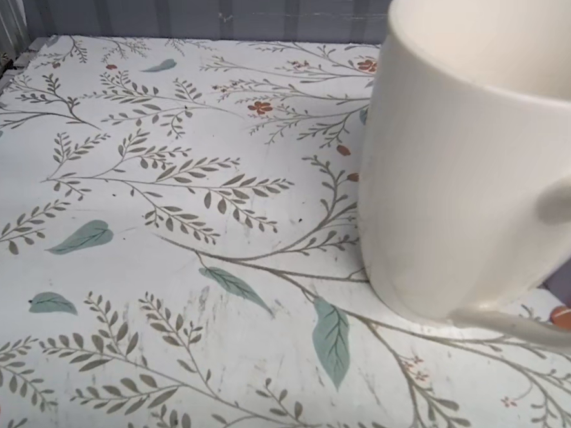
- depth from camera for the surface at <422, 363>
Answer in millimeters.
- About 174 millimeters.
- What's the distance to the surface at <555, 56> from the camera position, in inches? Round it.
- The depth is 7 inches.
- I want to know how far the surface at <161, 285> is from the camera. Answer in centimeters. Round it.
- The depth is 19 centimeters.
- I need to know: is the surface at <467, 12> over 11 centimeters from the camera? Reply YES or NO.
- YES.
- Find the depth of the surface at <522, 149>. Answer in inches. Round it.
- It's roughly 5 inches from the lens.
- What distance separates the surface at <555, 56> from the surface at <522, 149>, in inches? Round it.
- My estimate is 3 inches.
